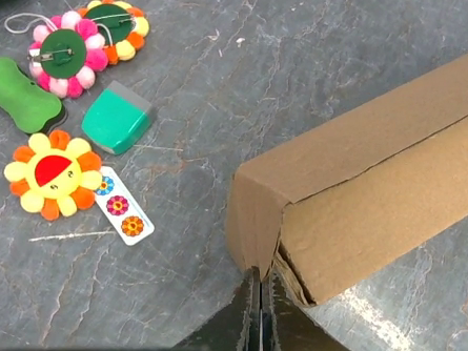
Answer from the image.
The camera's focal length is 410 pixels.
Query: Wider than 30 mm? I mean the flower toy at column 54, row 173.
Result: Yes.
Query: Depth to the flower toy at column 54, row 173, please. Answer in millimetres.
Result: 319 mm.
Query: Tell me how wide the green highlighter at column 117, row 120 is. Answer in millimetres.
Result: 46 mm.
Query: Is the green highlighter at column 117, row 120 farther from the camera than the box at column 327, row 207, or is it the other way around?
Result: The green highlighter.
